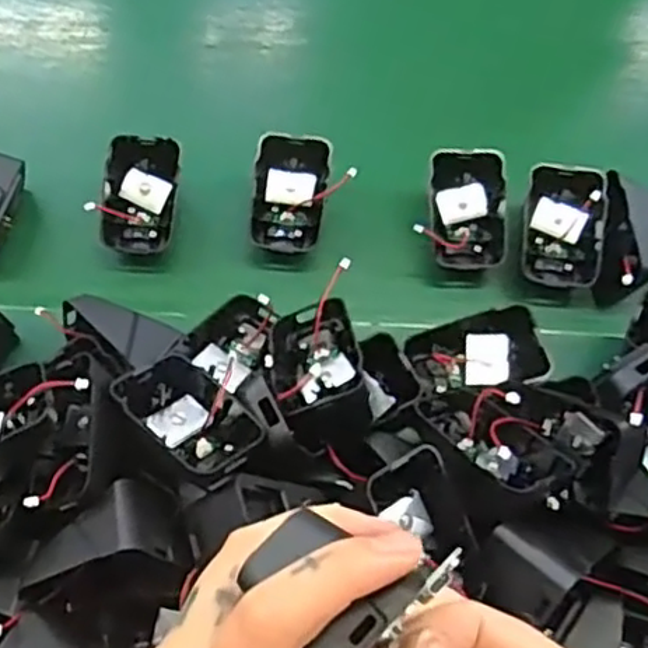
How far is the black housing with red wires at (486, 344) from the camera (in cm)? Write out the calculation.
Endpoints: (414, 374), (539, 338)
Real size ≈ 6.9 cm
Size in the image = √((539 − 414)² + (374 − 338)²) = 130 px
Focal length ≈ 810 px
Distance from the camera = focal length × real size / size in the image = 810 × 6.9 / 130 = 43.0 cm
